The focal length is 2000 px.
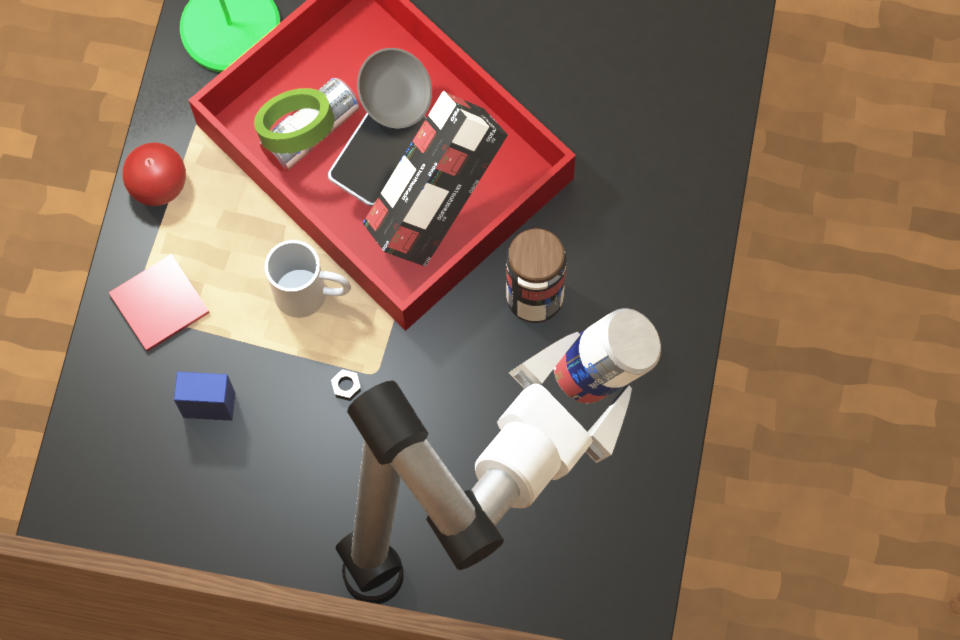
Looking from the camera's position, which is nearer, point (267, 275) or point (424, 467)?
point (424, 467)

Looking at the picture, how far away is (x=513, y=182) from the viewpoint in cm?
258.9

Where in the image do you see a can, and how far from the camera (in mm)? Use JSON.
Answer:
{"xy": [608, 356], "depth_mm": 2103}

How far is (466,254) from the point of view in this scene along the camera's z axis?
8.143 feet

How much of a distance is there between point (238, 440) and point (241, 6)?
596mm

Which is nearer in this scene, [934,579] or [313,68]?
[313,68]

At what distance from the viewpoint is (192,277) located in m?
2.554

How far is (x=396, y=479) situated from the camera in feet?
6.632

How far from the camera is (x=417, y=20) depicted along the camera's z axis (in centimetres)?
260.0

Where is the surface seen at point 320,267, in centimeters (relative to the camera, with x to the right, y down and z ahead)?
(-19.7, -6.5, 247.4)

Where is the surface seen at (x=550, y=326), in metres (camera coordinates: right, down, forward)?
(0.089, 0.008, 2.526)

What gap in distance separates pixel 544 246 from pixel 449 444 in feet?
0.917

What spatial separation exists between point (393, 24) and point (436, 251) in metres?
0.331

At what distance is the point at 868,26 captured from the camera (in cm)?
366.3

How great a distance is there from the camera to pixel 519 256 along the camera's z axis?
2.394 m

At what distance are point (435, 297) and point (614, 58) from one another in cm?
41.8

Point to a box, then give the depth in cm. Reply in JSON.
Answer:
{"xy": [434, 179], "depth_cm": 243.8}

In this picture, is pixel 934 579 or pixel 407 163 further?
pixel 934 579

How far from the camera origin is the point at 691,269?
2.549 m
